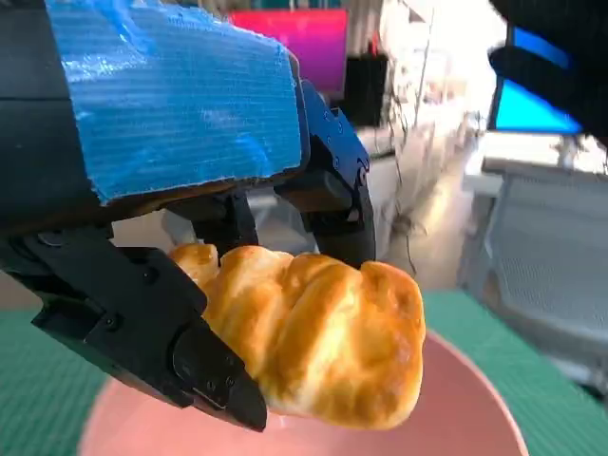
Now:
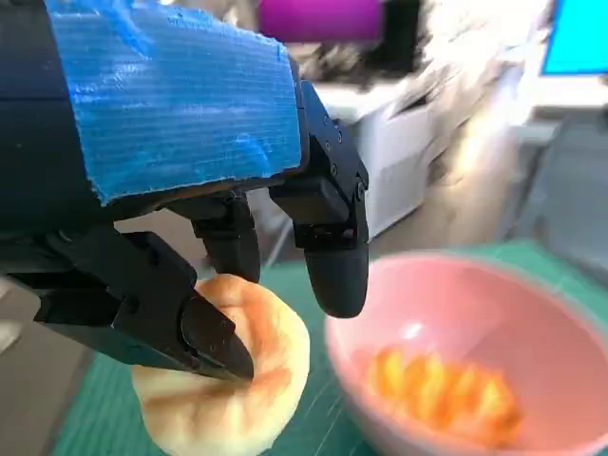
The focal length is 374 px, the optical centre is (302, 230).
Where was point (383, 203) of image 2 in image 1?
hidden
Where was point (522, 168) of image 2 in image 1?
[476, 221]
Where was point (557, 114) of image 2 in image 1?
[507, 167]
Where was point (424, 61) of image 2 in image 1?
[389, 115]
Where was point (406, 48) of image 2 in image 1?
[370, 102]
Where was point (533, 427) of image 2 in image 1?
out of view
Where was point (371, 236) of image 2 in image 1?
hidden
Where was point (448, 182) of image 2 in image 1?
[412, 238]
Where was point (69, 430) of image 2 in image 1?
out of view
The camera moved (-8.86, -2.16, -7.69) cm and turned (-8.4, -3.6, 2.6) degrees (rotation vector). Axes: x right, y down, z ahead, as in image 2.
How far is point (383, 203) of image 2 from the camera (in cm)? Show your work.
In image 1: hidden, so can't triangulate
Estimated depth: about 161.1 cm
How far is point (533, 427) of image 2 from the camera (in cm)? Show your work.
In image 1: out of view, so can't triangulate
Estimated depth: about 25.5 cm
